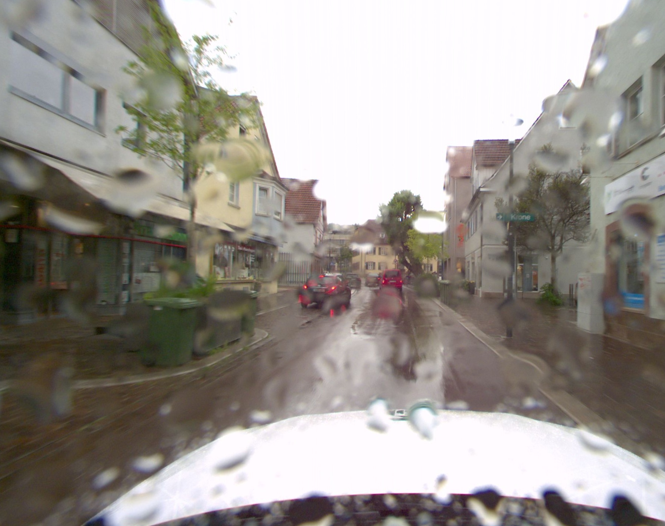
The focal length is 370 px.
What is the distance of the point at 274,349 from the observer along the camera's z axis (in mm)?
7746

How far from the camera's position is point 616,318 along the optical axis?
23.8 ft

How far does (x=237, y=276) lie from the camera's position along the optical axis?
61.1 ft

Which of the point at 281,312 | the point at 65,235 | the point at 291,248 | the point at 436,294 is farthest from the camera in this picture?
the point at 291,248

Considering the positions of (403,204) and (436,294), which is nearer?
(436,294)

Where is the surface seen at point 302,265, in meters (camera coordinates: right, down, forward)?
(-2.42, 0.28, 34.51)

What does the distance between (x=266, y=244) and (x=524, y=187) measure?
47.7 ft

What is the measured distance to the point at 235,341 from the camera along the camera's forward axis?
27.3 ft

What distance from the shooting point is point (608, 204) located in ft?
25.2

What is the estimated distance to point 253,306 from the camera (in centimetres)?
907

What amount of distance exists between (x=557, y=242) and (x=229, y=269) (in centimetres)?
1555

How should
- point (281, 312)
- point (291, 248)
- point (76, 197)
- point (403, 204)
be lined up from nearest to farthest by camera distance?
point (76, 197) → point (281, 312) → point (291, 248) → point (403, 204)

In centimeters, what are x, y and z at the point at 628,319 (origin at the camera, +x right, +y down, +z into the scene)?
(633, 119, 678)

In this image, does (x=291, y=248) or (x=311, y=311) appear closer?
(x=311, y=311)

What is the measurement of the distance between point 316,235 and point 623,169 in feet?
101

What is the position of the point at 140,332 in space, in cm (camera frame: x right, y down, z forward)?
(-336, 126, 736)

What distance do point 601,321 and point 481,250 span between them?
1305 centimetres

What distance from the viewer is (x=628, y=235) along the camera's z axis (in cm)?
807

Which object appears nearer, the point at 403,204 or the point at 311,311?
the point at 311,311

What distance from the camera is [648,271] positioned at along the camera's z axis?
6.12 metres

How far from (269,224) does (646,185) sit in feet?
56.7

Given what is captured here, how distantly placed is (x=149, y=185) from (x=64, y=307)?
14.8ft

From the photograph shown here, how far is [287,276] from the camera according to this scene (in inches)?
1358
